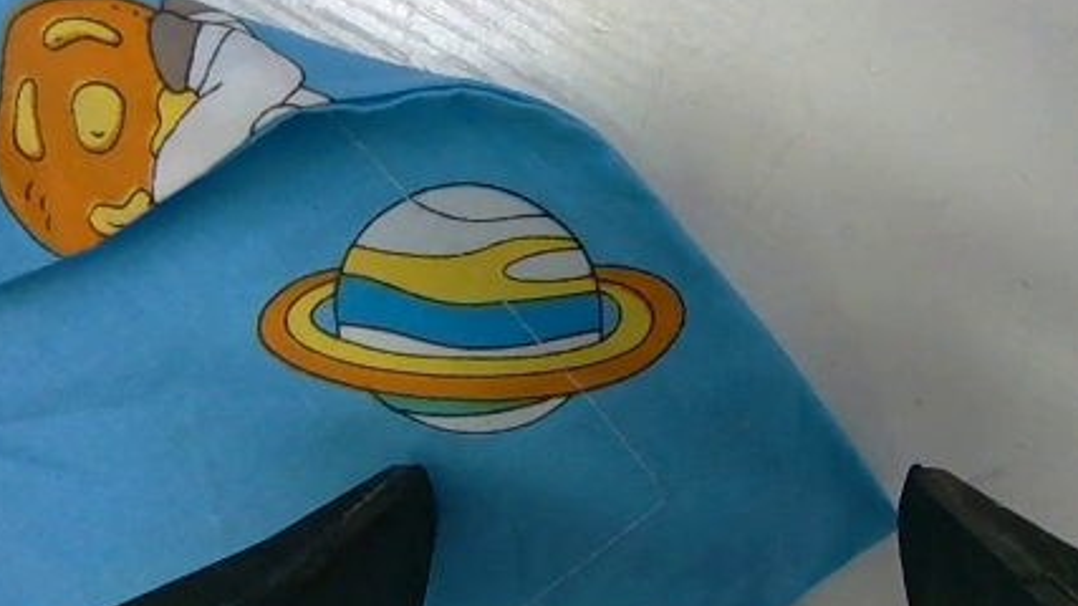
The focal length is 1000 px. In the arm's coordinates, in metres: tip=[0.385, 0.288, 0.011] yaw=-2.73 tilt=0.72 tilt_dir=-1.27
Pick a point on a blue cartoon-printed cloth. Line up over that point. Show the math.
Blue cartoon-printed cloth: at (430, 276)
Spot straight below the gripper: (658, 480)
Error right in the image ~ -0.032 m
Error up in the image ~ 0.031 m
Image right, in the arm's axes = (cos(yaw), sin(yaw)) = (cos(-2.73), sin(-2.73)) = (-0.916, -0.400)
Image up, in the arm's axes = (-sin(yaw), cos(yaw)) = (0.400, -0.916)
Move = error right * image right + error up * image up = -0.032 * (-0.916, -0.400) + 0.031 * (0.400, -0.916) = (0.042, -0.016) m
Target = tip + move = (0.385, 0.288) + (0.042, -0.016) = (0.427, 0.272) m
Distance to move = sqrt(0.042**2 + (-0.016)**2) = 0.045 m
Lined up already (within 0.02 m)? 0.045 >= 0.02, so no
